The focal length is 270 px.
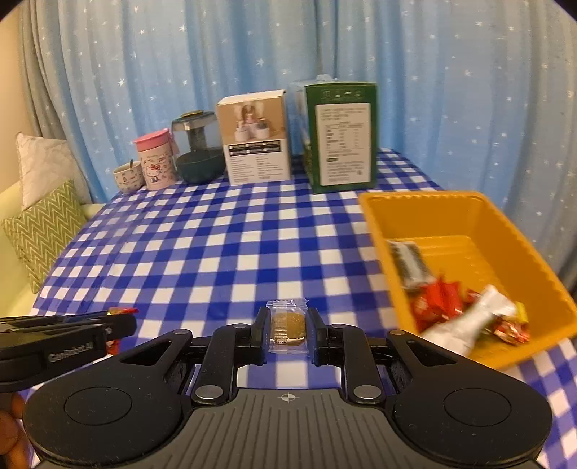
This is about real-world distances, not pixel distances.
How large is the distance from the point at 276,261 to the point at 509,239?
1.043 feet

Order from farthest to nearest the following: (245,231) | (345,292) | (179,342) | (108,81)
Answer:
(108,81)
(245,231)
(345,292)
(179,342)

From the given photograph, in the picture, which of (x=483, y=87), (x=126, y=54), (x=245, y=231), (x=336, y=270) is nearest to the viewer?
(x=336, y=270)

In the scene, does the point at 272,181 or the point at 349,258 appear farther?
the point at 272,181

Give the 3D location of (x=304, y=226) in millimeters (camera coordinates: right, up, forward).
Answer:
(25, 36, 411)

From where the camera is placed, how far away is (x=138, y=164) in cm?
60.9

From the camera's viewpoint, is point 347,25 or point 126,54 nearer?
point 347,25

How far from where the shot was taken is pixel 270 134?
1.630 ft

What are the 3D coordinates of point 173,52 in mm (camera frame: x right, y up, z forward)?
(-369, 637, 640)

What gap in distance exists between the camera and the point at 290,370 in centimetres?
23.5

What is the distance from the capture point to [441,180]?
2.442 ft

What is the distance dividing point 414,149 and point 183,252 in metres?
0.702

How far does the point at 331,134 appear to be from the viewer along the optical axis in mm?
423

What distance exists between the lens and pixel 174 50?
0.637 m

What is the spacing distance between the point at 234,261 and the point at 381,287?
19.4 centimetres

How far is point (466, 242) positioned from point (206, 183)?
0.540 m

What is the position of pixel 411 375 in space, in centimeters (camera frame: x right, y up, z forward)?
(3.3, -3.4, 6.1)

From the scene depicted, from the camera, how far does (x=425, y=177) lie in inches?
20.25

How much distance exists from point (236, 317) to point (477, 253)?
344mm

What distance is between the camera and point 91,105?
2.719 feet

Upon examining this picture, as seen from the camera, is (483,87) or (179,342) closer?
(179,342)

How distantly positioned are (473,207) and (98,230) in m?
0.702

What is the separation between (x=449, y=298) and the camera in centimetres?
22.3
